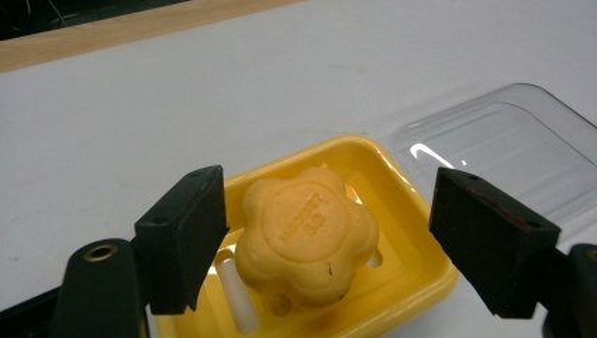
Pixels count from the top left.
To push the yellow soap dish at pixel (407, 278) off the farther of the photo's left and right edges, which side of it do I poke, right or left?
Right.
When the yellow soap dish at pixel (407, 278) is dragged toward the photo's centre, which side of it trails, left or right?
Right.
